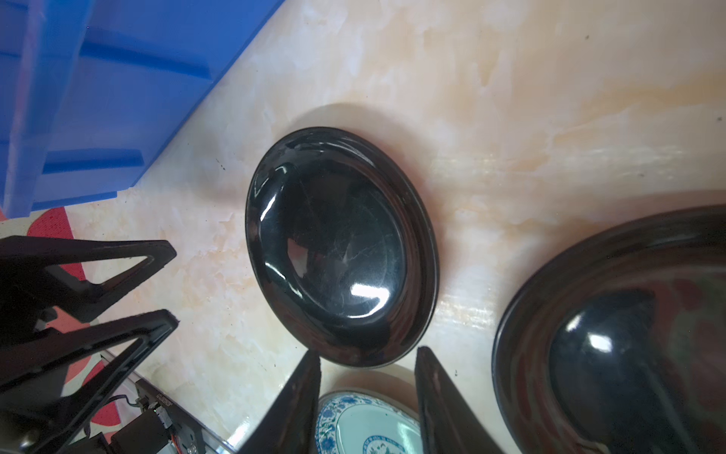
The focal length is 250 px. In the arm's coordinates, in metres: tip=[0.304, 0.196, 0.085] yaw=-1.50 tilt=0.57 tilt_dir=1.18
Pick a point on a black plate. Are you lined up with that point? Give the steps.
Black plate: pixel (341, 243)
Going straight down, the gripper lands at: (413, 294)
Gap right in the image: about -0.052 m
Gap up in the image: about 0.018 m
Image right, in the arm's axes = (cos(yaw), sin(yaw)) = (cos(-1.50), sin(-1.50)) = (0.071, -0.997)
Image up, in the arm's axes = (-sin(yaw), cos(yaw)) = (0.997, 0.071)
Move = gap right * image right + gap up * image up = -0.052 * (0.071, -0.997) + 0.018 * (0.997, 0.071) = (0.014, 0.053) m
New position = tip + move = (0.304, 0.196) + (0.014, 0.053) = (0.318, 0.249) m
Length of the move = sqrt(0.014^2 + 0.053^2) = 0.055 m
Lined up (within 0.02 m)? 0.055 >= 0.02, so no
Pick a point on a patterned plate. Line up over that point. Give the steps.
Patterned plate: pixel (361, 424)
Going straight down, the gripper lands at: (413, 294)
Gap right in the image: about -0.044 m
Gap up in the image: about -0.127 m
Image right, in the arm's axes = (cos(yaw), sin(yaw)) = (cos(-1.50), sin(-1.50)) = (0.071, -0.997)
Image up, in the arm's axes = (-sin(yaw), cos(yaw)) = (0.997, 0.071)
Move = gap right * image right + gap up * image up = -0.044 * (0.071, -0.997) + (-0.127) * (0.997, 0.071) = (-0.130, 0.035) m
New position = tip + move = (0.304, 0.196) + (-0.130, 0.035) = (0.174, 0.231) m
Length of the move = sqrt((-0.130)^2 + 0.035^2) = 0.135 m
Lined up before the move (within 0.02 m)? 0.135 >= 0.02, so no
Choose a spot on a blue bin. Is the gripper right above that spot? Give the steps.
Blue bin: pixel (109, 68)
Going straight down, the gripper lands at: (413, 294)
Gap right in the image: about -0.158 m
Gap up in the image: about 0.113 m
Image right, in the arm's axes = (cos(yaw), sin(yaw)) = (cos(-1.50), sin(-1.50)) = (0.071, -0.997)
Image up, in the arm's axes = (-sin(yaw), cos(yaw)) = (0.997, 0.071)
Move = gap right * image right + gap up * image up = -0.158 * (0.071, -0.997) + 0.113 * (0.997, 0.071) = (0.101, 0.166) m
New position = tip + move = (0.304, 0.196) + (0.101, 0.166) = (0.405, 0.362) m
Length of the move = sqrt(0.101^2 + 0.166^2) = 0.194 m
Lined up (within 0.02 m)? 0.194 >= 0.02, so no
